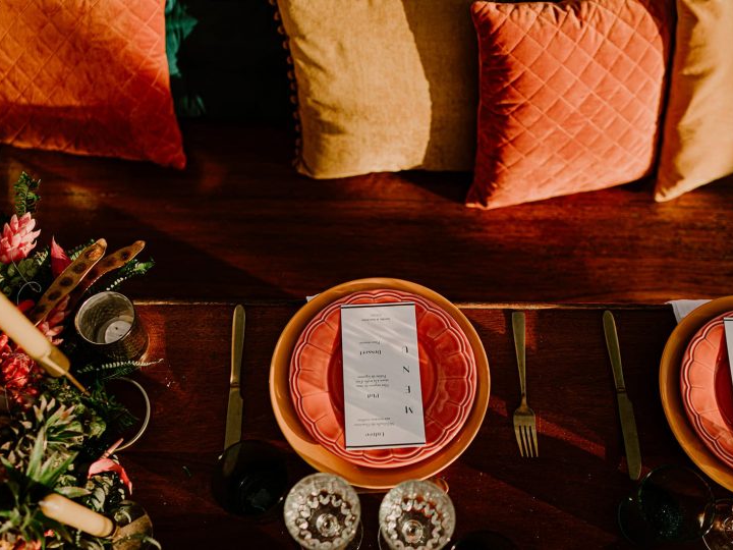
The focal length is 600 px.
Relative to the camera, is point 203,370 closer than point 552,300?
Yes

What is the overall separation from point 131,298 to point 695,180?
1193mm

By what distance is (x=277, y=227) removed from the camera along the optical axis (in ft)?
4.59

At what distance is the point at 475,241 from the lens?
4.53ft

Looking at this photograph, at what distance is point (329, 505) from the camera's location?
0.85m

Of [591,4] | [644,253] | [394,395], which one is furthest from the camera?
[644,253]

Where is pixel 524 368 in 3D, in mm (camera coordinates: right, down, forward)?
(259, 152, 977)

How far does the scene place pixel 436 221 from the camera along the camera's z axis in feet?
4.62

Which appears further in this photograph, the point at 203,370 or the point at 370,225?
the point at 370,225

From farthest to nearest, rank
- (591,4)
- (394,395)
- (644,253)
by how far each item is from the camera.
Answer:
(644,253)
(591,4)
(394,395)

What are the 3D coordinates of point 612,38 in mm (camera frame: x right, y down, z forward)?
(474, -456, 1150)

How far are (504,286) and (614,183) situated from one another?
35 centimetres

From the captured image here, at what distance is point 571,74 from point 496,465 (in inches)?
29.8

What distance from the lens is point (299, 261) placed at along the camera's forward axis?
1.36 m

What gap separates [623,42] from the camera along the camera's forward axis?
116cm

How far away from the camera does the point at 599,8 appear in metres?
1.14

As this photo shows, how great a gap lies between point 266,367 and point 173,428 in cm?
17

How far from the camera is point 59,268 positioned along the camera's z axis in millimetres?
904

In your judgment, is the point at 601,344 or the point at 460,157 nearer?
the point at 601,344

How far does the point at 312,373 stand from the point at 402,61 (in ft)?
2.21

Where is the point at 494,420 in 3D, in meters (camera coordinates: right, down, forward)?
(0.20, 0.23, 0.95)

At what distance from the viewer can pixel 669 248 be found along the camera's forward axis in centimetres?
135

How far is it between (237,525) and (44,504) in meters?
0.34
